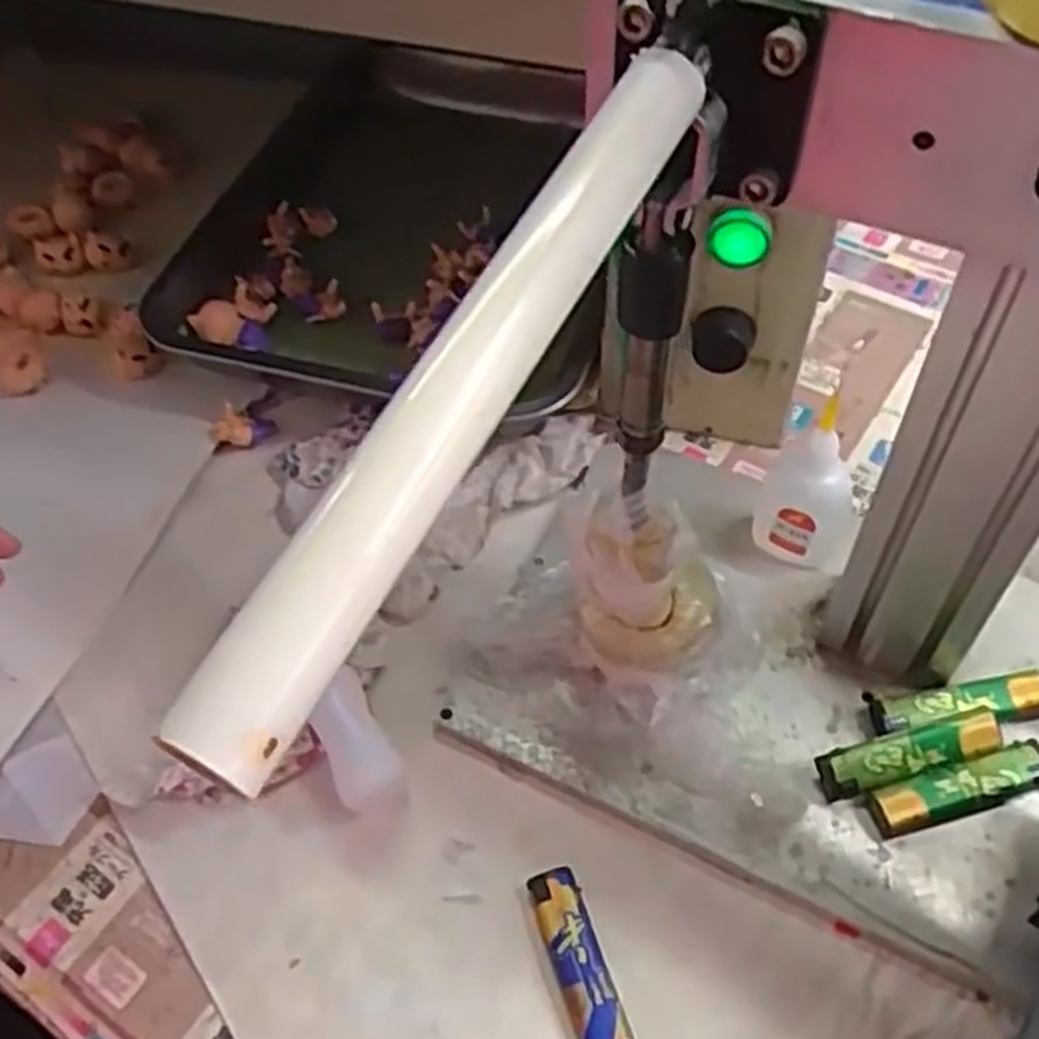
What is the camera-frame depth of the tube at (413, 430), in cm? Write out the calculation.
Edge pixels: (701, 75), (204, 771)
Physical size across the view: about 17.3 cm
Size in pixels = sqrt((701 - 204)^2 + (771 - 75)^2) = 855 px
Focal length: about 1010 px
Depth = focal length * physical size / size in pixels = 1010 * 17.3 / 855 = 20.4 cm
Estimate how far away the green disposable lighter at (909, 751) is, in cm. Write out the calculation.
Edge pixels: (818, 784), (998, 722)
Physical size across the view: about 8.4 cm
Size in pixels = sqrt((998 - 818)^2 + (784 - 722)^2) = 190 px
Depth = focal length * physical size / size in pixels = 1010 * 8.4 / 190 = 44.7 cm
